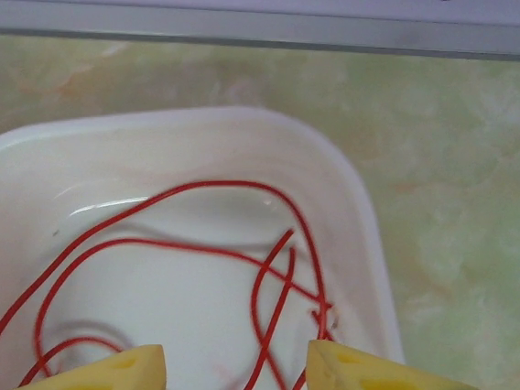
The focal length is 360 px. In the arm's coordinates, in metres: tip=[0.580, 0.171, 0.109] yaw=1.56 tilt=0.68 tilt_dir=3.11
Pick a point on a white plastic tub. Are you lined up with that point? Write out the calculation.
White plastic tub: pixel (14, 201)
Going straight down, the gripper lands at: (233, 336)
Error right in the image ≈ -0.091 m
Error up in the image ≈ 0.058 m
Image right, in the arm's axes = (cos(yaw), sin(yaw)) = (cos(1.56), sin(1.56)) = (0.011, 1.000)
Image up, in the arm's axes = (-sin(yaw), cos(yaw)) = (-1.000, 0.011)
Move = error right × image right + error up × image up = -0.091 × (0.011, 1.000) + 0.058 × (-1.000, 0.011) = (-0.059, -0.090) m
Goal = tip + move = (0.580, 0.171) + (-0.059, -0.090) = (0.521, 0.081) m
Length of the move = √((-0.059)² + (-0.090)²) = 0.108 m
Lined up (within 0.02 m)? 0.108 ≥ 0.02, so no
